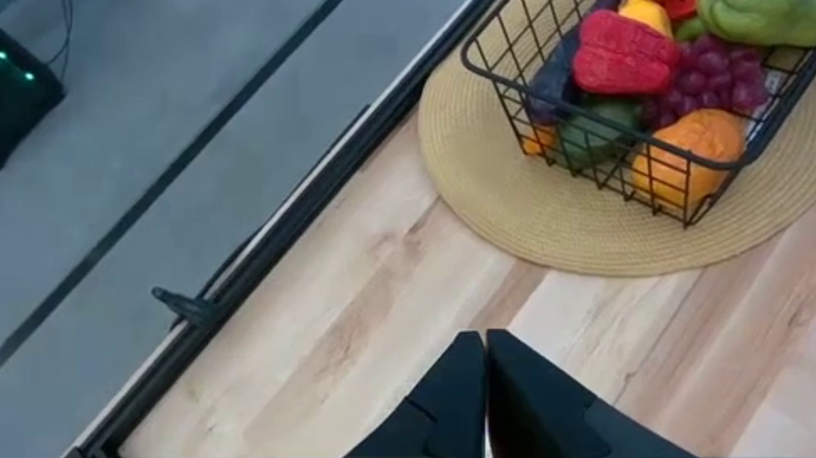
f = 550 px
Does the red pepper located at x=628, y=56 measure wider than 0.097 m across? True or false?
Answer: False
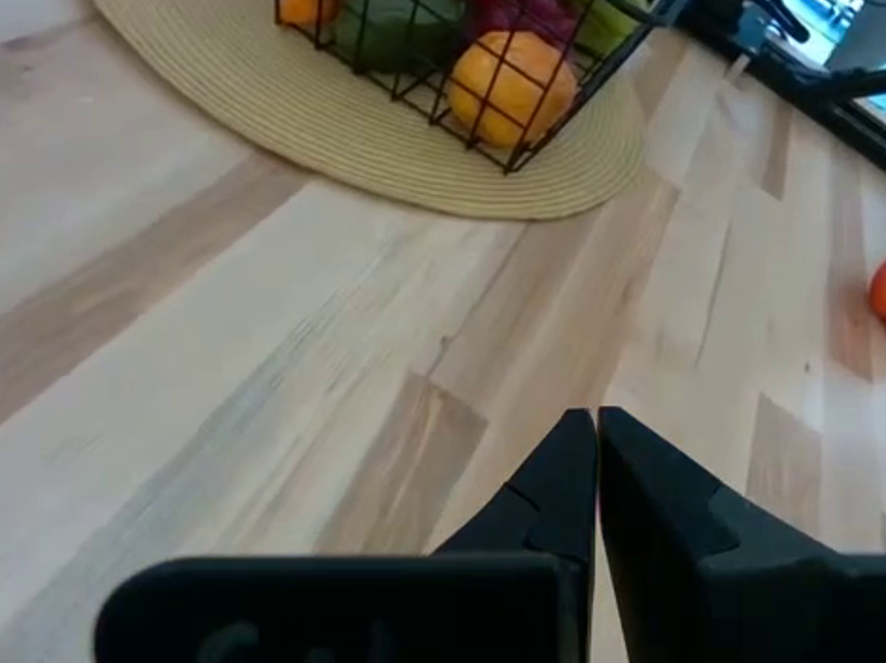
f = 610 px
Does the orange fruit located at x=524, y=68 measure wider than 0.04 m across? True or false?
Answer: True
